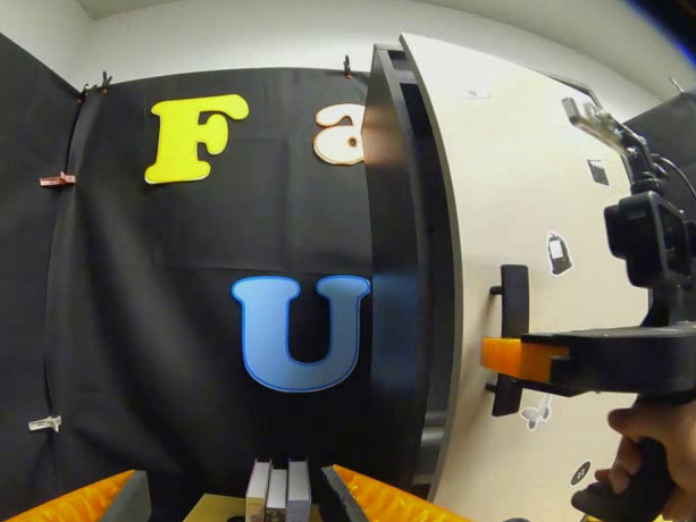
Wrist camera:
(1) Tell me how far into the scene the spot at pixel column 91, row 182 sits, measured from the camera. Use millimetres. Number only.
Solution: 778
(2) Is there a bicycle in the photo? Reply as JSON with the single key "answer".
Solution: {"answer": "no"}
(3) Which of the two, the spot at pixel column 387, row 285 or the spot at pixel column 210, row 253, is further from the camera?
Solution: spot at pixel column 210, row 253
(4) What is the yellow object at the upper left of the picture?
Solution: It is a yellow cutout of the letter F.
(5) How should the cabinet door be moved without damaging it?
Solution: Grip its handle and swing gently.
(6) Need depth of the spot at pixel column 50, row 514 from the camera. Use millimetres. Number only.
Solution: 59
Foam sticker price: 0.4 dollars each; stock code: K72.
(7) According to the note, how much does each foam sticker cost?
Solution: 0.4 dollars
(8) Where along the depth axis is the handle at column 512, row 326, counting from the camera (millimetres)? Number only.
Solution: 230
